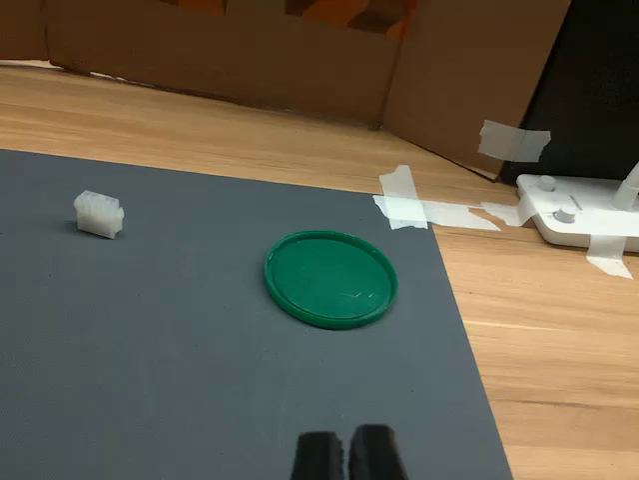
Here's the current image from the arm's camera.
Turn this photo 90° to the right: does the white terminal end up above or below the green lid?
above
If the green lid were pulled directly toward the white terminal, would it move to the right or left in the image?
left
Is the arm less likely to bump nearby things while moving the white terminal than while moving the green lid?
yes
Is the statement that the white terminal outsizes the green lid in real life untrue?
yes
